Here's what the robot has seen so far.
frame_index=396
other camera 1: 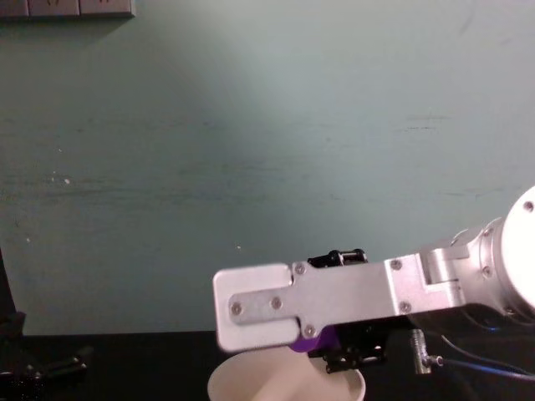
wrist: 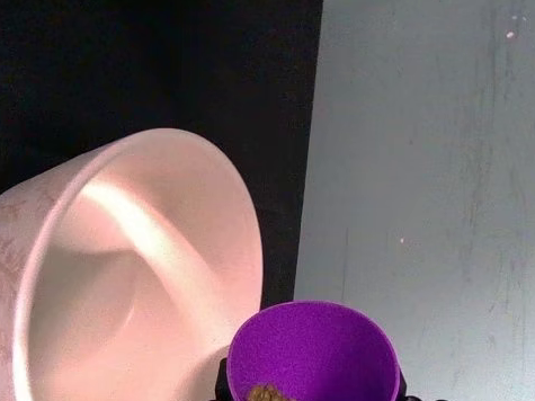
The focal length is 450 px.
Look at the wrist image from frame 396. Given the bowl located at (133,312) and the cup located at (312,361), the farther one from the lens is the bowl.
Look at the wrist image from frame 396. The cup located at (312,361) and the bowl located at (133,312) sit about 0.123 metres from each other.
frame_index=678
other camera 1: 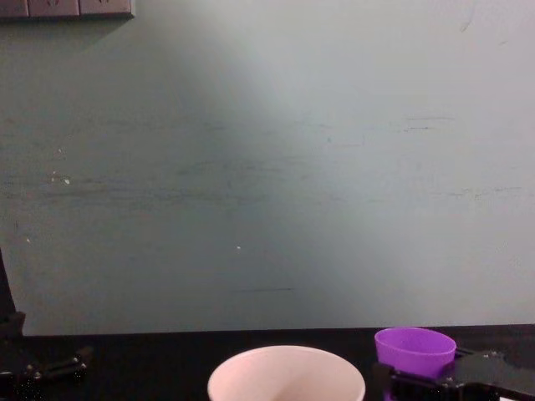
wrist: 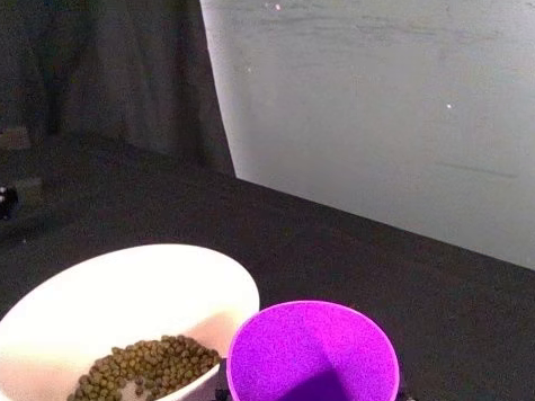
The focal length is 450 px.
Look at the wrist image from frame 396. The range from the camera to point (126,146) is 0.150 metres.
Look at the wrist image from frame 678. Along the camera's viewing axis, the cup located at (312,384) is 0.154 metres out.
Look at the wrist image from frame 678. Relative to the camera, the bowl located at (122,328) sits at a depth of 0.286 metres.
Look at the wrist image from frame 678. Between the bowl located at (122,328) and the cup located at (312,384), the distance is 0.173 metres.
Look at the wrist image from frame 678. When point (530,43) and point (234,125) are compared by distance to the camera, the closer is point (530,43).
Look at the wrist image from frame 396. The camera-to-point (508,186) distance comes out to 0.629 metres.
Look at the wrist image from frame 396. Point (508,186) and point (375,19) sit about 0.360 metres from each other.
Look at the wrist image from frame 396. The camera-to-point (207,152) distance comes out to 0.189 metres.
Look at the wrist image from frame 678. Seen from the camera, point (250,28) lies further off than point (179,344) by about 0.558 metres.
